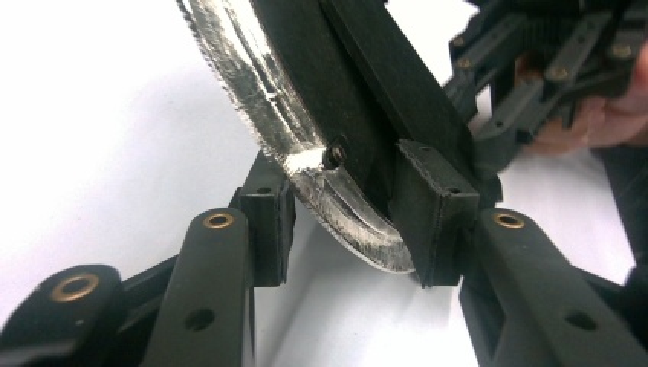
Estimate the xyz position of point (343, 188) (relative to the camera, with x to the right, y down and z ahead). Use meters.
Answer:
(0.005, 0.001, 0.092)

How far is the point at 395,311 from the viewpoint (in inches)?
5.41

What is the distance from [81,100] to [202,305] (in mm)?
145

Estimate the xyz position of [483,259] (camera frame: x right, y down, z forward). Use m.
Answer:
(0.032, 0.015, 0.067)

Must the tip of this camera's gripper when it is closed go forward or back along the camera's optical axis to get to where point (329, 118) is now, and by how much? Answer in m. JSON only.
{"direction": "back", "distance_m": 0.019}

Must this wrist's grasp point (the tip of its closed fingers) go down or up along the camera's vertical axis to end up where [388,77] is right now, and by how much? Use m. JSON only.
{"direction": "up", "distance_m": 0.028}

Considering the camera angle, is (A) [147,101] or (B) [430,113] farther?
(A) [147,101]

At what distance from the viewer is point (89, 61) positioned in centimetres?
16.3

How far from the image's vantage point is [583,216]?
0.22m

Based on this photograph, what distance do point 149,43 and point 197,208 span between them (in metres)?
0.11

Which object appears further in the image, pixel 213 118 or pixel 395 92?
pixel 213 118

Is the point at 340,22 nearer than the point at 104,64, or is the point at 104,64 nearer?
the point at 340,22

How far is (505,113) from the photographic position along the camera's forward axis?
0.14 meters

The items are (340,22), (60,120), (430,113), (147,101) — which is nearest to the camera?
(340,22)

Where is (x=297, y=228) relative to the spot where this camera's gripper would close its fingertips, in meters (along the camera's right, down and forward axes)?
(-0.017, 0.024, 0.038)

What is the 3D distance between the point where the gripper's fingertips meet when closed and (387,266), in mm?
35

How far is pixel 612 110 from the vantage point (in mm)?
195

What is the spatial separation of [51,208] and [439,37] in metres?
0.34

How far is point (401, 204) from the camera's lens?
9.5 cm

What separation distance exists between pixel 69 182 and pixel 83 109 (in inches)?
1.58

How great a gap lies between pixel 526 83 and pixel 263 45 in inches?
5.15

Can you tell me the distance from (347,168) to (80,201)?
10.2cm

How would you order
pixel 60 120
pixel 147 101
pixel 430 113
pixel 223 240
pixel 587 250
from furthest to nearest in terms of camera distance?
pixel 587 250 > pixel 147 101 > pixel 60 120 > pixel 430 113 > pixel 223 240

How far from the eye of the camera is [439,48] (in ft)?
1.05

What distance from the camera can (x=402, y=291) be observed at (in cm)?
14.4

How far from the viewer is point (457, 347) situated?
0.446 ft

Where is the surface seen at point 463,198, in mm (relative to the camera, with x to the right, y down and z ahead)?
(32, 3, 75)
